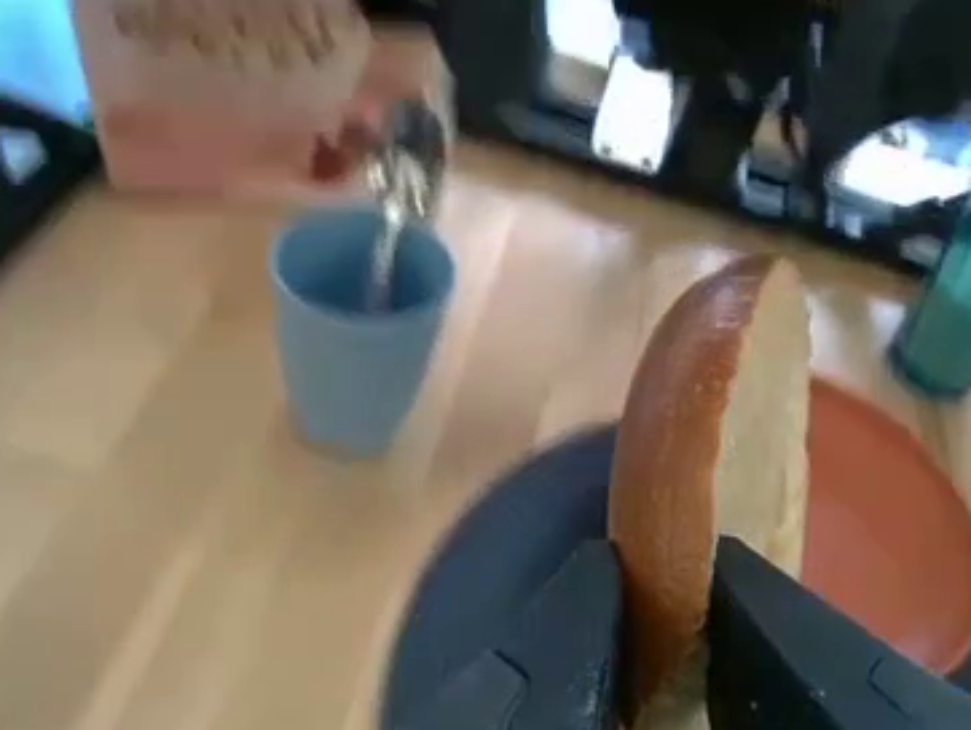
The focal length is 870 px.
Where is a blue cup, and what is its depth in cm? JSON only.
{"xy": [355, 352], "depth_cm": 35.8}
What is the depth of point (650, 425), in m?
0.10
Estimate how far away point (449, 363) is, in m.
0.48
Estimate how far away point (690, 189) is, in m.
0.63
